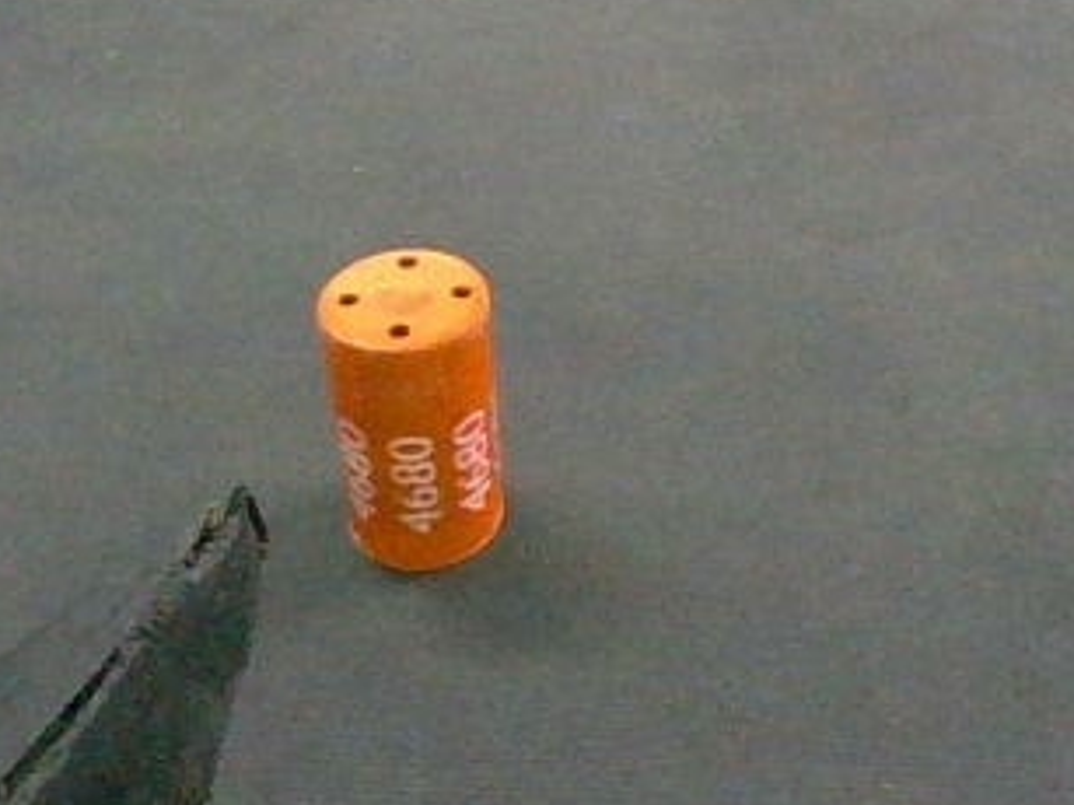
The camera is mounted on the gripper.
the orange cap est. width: 0.04 meters
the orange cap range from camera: 0.36 meters
